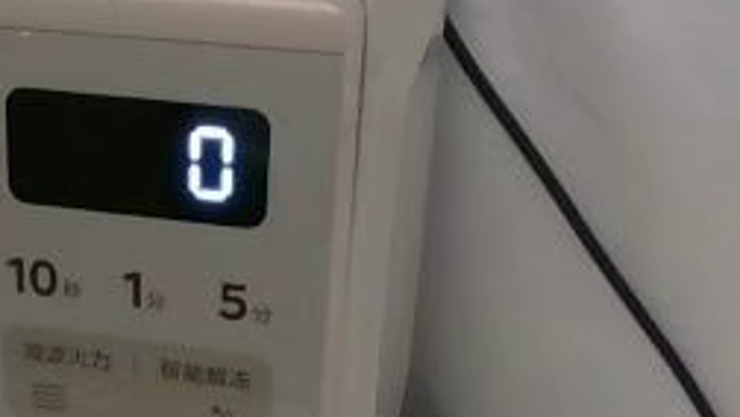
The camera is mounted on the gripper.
<question>Give your best guess for how wide the display @ (83, 151) is. Answer in centimetres. Digits only.</question>
<answer>2.3</answer>
<question>Looking at this picture, how long is the display @ (83, 151)? Answer in centimetres. Digits only.</question>
<answer>5.1</answer>
<question>What is the distance between the camera and the display @ (83, 151)? Answer in centimetres. Digits only.</question>
<answer>22.4</answer>
